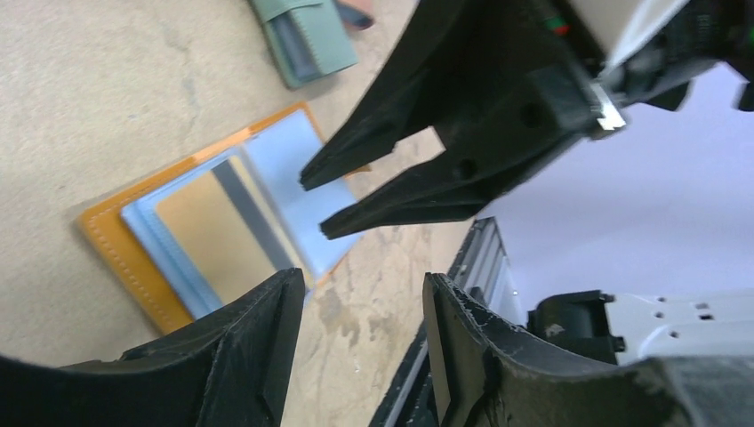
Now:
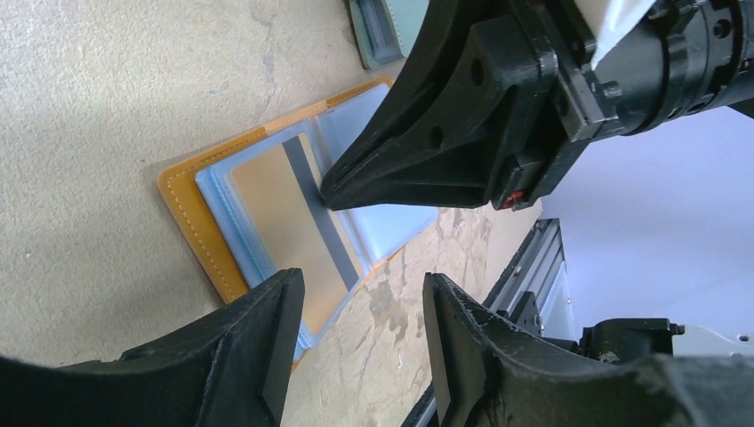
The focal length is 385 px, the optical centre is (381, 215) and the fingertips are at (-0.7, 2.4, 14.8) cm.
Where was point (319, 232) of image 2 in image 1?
[263, 250]
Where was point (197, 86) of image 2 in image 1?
[115, 111]
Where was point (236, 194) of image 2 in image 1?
[167, 224]
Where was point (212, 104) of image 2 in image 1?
[132, 128]
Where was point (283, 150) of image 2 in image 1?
[212, 174]
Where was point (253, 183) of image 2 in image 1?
[185, 211]
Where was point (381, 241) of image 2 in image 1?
[322, 252]
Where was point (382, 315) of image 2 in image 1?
[333, 322]
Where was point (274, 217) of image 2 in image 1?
[209, 242]
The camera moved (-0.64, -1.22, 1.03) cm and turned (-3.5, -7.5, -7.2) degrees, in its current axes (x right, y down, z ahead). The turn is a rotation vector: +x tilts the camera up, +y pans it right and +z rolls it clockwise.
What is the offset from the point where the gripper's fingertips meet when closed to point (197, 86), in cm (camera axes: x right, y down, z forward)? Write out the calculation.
Same point in image 1: (115, 111)
Lens distortion: small
With the camera's turn undone = (115, 111) rotated by (3.5, 7.5, 7.2) degrees = (194, 66)
Shift in y = 66 - 86 = -20 px
Pixels from centre = 66 - 215 = -149 px
Depth = (focal length * move down - pixels from centre * move ahead) / shift = (385 * (-1.22) - (-149) * 1.03) / (-20) = (-469.7 - (-153.47)) / (-20) = -316.23 / (-20) = 15.8 cm
Right of the camera = (x - centre x) * depth / focal length = (197 - 381) * 15.8 / 385 = -7.6 cm
Down from the camera = (y - centre y) * depth / focal length = (86 - 215) * 15.8 / 385 = -5.3 cm
From the fingertips = (right, down, depth) - fingertips = (-7.6, -5.3, 15.8) - (-0.7, 2.4, 14.8) = (-6.9, -7.7, 1.0) cm
Between the fingers? no
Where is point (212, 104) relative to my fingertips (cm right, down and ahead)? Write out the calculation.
Same point in image 1: (132, 128)
Lens distortion: small
With the camera's turn undone = (132, 128) rotated by (3.5, 7.5, 7.2) degrees = (208, 84)
Shift in y = 84 - 104 = -20 px
Pixels from centre = 84 - 215 = -131 px
Depth = (focal length * move down - pixels from centre * move ahead) / shift = (385 * (-1.22) - (-131) * 1.03) / (-20) = (-469.7 - (-134.93)) / (-20) = -334.77 / (-20) = 16.7 cm
Right of the camera = (x - centre x) * depth / focal length = (212 - 381) * 16.7 / 385 = -7.3 cm
Down from the camera = (y - centre y) * depth / focal length = (104 - 215) * 16.7 / 385 = -4.8 cm
From the fingertips = (right, down, depth) - fingertips = (-7.3, -4.8, 16.7) - (-0.7, 2.4, 14.8) = (-6.6, -7.2, 1.9) cm
Between the fingers? no
